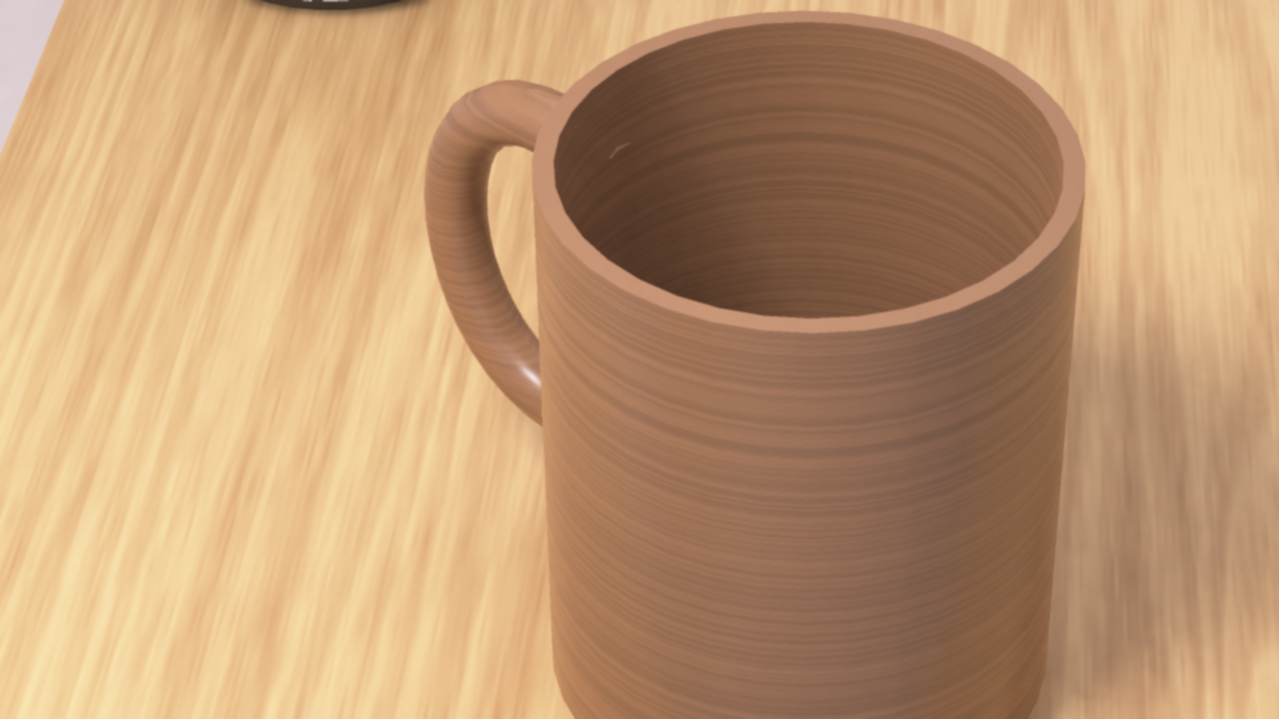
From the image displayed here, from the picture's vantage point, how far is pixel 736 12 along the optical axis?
66.9 centimetres

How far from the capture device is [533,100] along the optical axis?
50.6 cm

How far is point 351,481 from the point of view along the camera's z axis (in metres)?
0.561

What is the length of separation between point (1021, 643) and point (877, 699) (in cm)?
2.7

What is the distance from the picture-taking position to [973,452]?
466 millimetres

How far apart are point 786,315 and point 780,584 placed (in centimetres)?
7.3

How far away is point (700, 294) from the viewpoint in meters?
0.528

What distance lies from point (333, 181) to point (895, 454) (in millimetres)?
196

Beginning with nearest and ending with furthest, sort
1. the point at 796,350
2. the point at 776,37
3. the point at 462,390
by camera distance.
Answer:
the point at 796,350 < the point at 776,37 < the point at 462,390

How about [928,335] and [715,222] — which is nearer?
[928,335]

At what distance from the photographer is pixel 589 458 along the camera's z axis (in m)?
0.478

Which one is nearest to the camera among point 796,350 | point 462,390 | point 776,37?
point 796,350

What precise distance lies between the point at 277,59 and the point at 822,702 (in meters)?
0.224

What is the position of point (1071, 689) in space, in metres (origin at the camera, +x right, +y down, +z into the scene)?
(0.065, 0.050, 0.521)

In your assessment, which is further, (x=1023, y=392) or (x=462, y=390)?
(x=462, y=390)

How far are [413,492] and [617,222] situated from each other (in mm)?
74

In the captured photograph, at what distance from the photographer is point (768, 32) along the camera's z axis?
0.502 meters

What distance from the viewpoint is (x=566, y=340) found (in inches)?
18.50

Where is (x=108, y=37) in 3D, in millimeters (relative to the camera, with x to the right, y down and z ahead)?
(-103, -62, 665)

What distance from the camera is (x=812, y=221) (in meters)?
0.523

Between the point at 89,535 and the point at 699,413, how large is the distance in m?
0.137

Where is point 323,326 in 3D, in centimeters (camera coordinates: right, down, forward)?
(-5.5, -0.6, 59.4)

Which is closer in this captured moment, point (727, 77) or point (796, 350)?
point (796, 350)
